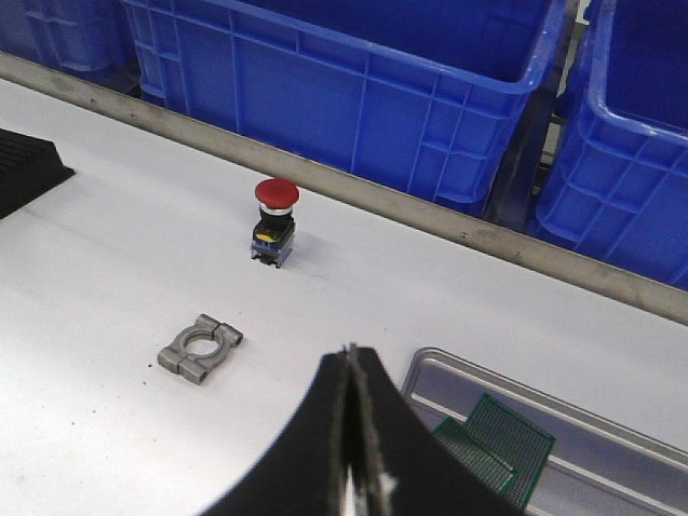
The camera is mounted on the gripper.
How far does the boards near [506, 435] lie from the point of view of this shot? Roughly is fine.
Answer: 40 cm
depth of the surface at [180, 500]
Roughly is fine.
Answer: 33 cm
depth from camera for the surface at [653, 404]
Roughly is fine.
Answer: 45 cm
In this picture, how far from the camera is the surface at [599, 187]? Roughly is fine.
Answer: 48 cm
What distance is there between the surface at [548, 30] and the surface at [180, 500]? Roughly is fine.
Answer: 50 cm
Is the distance from the camera to the surface at [29, 371] smaller than the distance from the camera to the surface at [548, 30]? Write 1 for yes and 0 for no.
Answer: 1
